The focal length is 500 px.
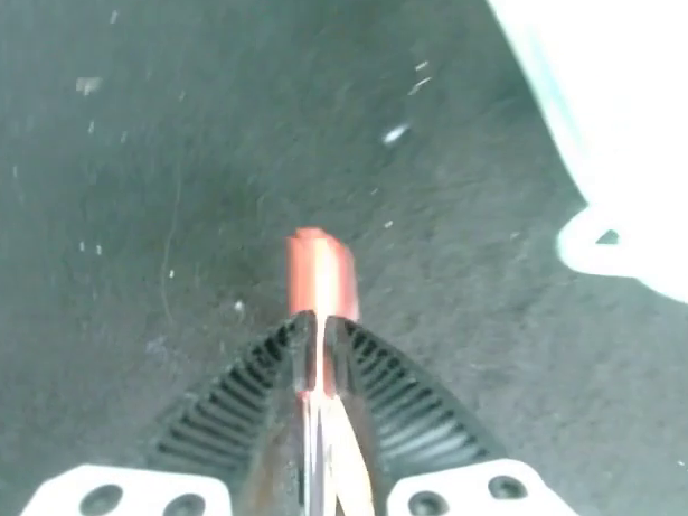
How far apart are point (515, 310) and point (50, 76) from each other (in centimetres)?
16.3

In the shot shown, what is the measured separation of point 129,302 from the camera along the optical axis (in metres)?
0.15

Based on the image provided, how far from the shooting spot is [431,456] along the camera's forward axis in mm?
87

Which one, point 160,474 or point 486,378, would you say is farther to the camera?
point 486,378

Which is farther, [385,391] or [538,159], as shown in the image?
[538,159]

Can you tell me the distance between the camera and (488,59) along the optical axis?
16.9 centimetres

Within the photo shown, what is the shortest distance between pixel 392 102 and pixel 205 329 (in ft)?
0.31

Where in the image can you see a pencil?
(318,274)

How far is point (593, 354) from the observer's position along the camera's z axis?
0.629 feet

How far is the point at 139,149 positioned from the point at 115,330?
0.05 m

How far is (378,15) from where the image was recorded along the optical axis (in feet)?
0.52

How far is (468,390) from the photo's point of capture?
18.2cm

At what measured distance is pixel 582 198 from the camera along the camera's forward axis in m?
0.18

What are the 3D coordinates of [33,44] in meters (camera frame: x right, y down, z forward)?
(-0.084, -0.058, 0.138)

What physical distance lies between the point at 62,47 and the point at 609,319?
203 mm

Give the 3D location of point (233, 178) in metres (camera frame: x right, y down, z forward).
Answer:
(-0.034, -0.024, 0.155)

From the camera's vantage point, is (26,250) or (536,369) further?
(536,369)

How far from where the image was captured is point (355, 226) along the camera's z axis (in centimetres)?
16.6
